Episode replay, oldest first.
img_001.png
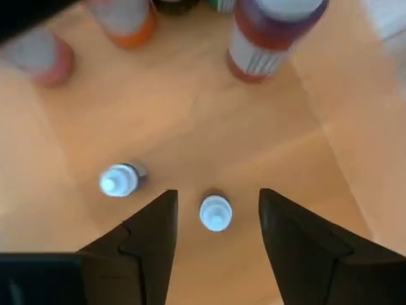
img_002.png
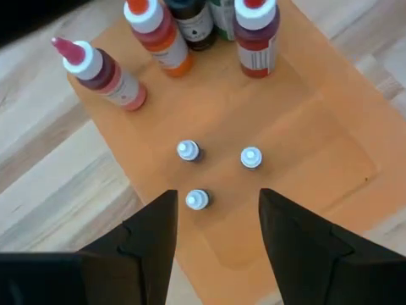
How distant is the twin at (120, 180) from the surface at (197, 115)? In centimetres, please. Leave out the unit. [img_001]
7
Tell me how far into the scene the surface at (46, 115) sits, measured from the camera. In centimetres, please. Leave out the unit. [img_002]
32
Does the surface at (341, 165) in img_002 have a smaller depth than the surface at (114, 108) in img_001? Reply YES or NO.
NO
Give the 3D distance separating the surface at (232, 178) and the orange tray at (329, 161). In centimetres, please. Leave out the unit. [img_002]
9
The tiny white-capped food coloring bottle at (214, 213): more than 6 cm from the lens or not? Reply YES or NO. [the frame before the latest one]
YES
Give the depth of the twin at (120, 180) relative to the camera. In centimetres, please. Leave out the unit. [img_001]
14
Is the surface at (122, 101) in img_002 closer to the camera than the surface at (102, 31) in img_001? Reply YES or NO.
NO
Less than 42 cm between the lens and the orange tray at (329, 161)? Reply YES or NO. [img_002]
YES
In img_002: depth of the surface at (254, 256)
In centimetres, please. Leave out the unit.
25
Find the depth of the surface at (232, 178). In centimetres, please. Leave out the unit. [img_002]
26
